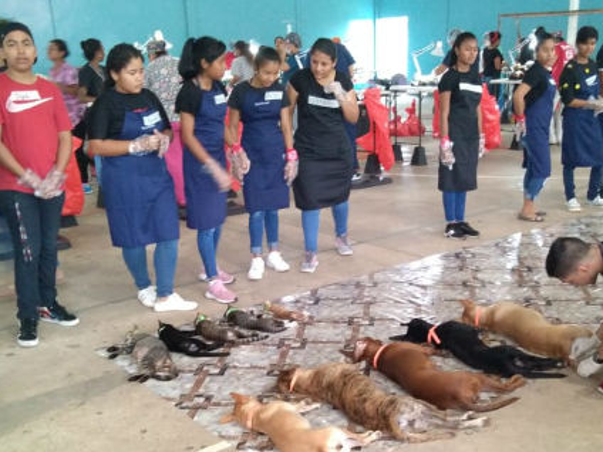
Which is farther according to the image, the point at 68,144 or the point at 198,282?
the point at 198,282

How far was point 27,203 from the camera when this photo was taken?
3.28 m

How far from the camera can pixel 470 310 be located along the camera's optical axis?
3374 millimetres

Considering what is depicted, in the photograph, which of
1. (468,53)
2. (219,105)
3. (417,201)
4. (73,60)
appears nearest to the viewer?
(219,105)

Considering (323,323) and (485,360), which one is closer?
(485,360)

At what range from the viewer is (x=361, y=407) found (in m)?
2.50

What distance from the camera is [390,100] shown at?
10.3m

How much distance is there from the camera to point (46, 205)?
3.38m

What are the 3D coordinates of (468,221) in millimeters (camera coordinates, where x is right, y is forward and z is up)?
(1536, 5718, 46)

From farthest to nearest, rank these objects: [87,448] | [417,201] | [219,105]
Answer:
[417,201] → [219,105] → [87,448]

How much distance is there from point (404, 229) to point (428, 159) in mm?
3644

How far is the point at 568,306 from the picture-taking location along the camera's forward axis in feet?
12.0

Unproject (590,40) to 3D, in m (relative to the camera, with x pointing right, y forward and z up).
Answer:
(2.46, 5.29, 1.58)

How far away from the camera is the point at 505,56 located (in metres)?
15.9

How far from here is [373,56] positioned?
63.4 ft

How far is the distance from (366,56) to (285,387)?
57.5 feet

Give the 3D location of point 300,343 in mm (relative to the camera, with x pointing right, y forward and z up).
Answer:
(-4, 3335, -630)

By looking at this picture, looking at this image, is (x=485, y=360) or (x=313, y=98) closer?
(x=485, y=360)

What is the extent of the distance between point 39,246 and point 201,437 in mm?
1532

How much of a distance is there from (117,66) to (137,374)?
1615 mm

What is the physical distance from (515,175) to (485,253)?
3.33 meters

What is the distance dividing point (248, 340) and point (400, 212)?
123 inches

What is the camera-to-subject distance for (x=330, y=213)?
6.31 meters
